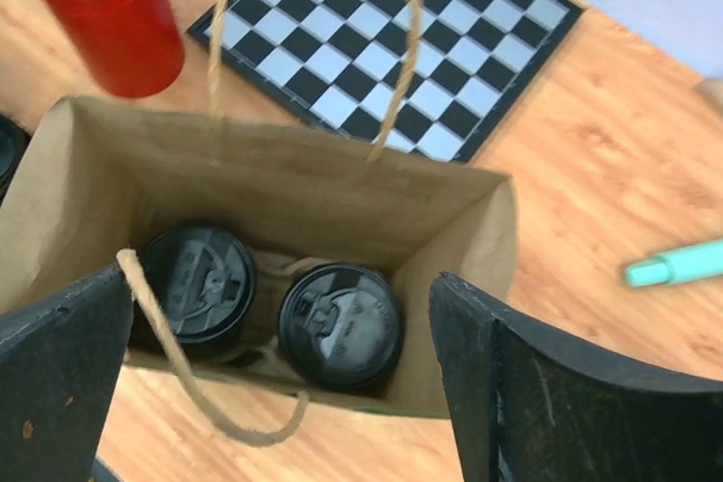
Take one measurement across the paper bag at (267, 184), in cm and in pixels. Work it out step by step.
Real size ≈ 22.5 cm
Edge pixels: (35, 135), (515, 238)
Apparent size = √((515 - 35)² + (238 - 135)²) = 491 px
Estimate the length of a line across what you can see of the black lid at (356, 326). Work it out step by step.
Real size ≈ 8.7 cm
Edge pixels: (278, 326), (402, 326)
Apparent size = 402 - 278 = 124 px
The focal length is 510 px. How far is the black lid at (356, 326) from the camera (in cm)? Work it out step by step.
Depth = focal length × real size / apparent size = 510 × 8.7 / 124 = 35.8 cm
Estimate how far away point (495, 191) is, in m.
0.24
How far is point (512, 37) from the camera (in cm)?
55.8
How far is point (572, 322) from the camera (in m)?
0.48
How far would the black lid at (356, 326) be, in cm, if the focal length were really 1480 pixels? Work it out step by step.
Depth = focal length × real size / apparent size = 1480 × 8.7 / 124 = 103.8 cm
